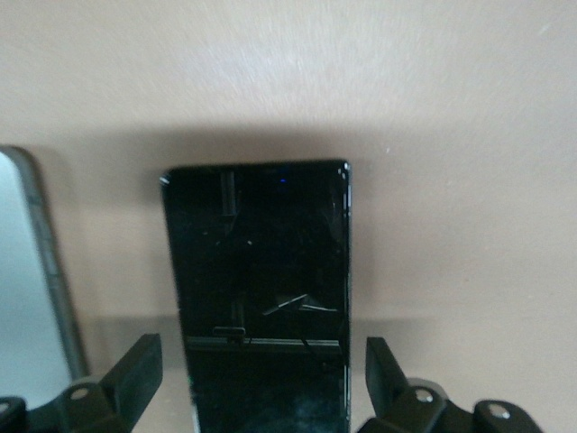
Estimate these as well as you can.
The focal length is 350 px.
Please tell me the depth of the spot at [122, 212] as seen from the camera. Give it in centimeters. Just the number. Answer: 13.9
Calculate the distance from the spot at [537, 221] to the phone at pixel [257, 289]. Give it in centimeters. Just the number. Answer: 11.7
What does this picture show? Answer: A glossy black phone-like device lies on a plain beige surface between two dark gripper fingers, with part of a pale, dark-edged device at the left.
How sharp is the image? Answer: Slightly blurry and grainy
I need to know if the phone at pixel [257, 289] is closer than 10 cm to the camera. Answer: no
